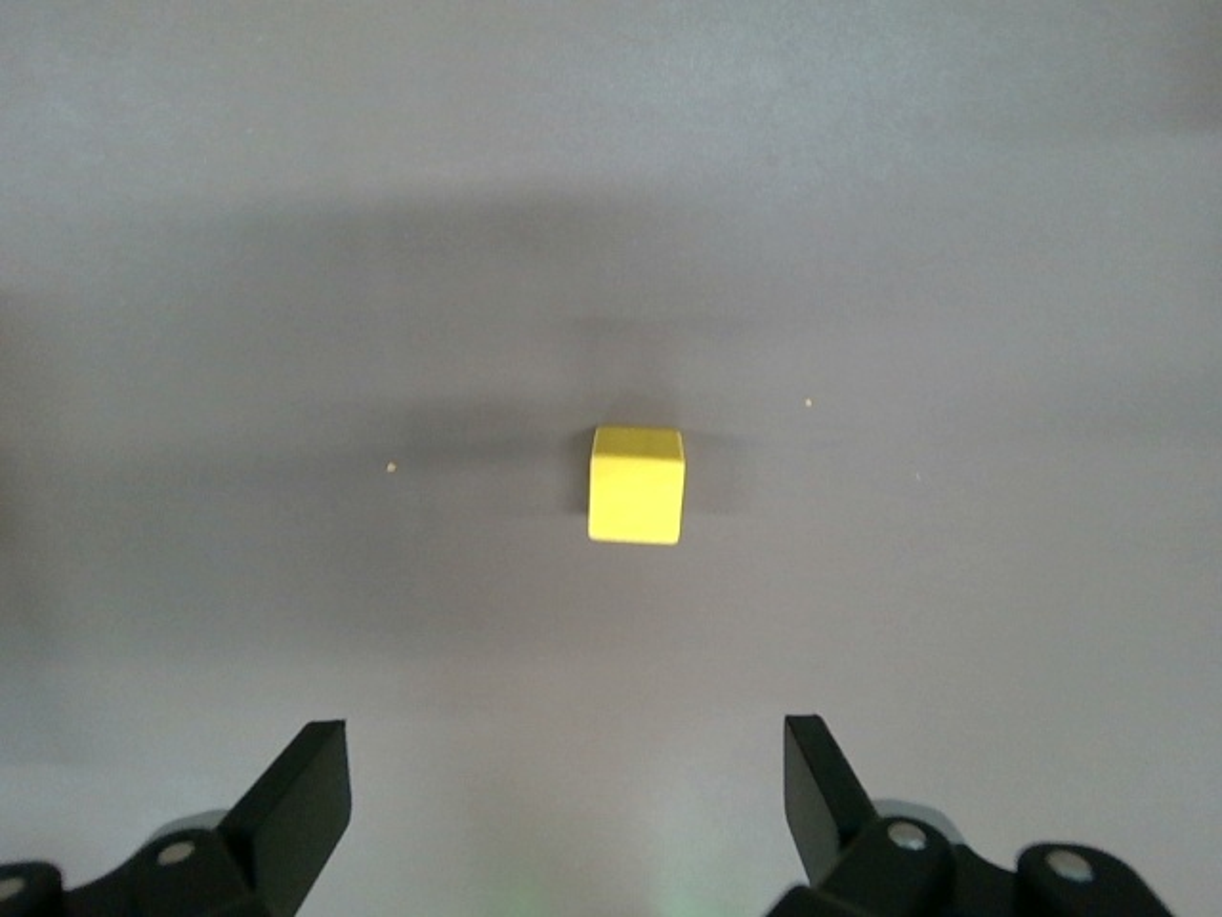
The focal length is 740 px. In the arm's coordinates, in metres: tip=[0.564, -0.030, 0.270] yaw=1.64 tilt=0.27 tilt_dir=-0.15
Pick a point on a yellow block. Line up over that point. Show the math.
Yellow block: pixel (638, 459)
Where the gripper would land: (620, 385)
Error right in the image ≈ 0.011 m
Error up in the image ≈ -0.027 m
Image right, in the arm's axes = (cos(yaw), sin(yaw)) = (cos(1.64), sin(1.64)) = (-0.069, 0.998)
Image up, in the arm's axes = (-sin(yaw), cos(yaw)) = (-0.998, -0.069)
Move = error right × image right + error up × image up = 0.011 × (-0.069, 0.998) + (-0.027) × (-0.998, -0.069) = (0.026, 0.013) m
Target = tip + move = (0.564, -0.030) + (0.026, 0.013) = (0.590, -0.017) m
Distance to move = √(0.026² + 0.013²) = 0.029 m
Lined up before moving (within 0.02 m)? 0.029 ≥ 0.02, so no
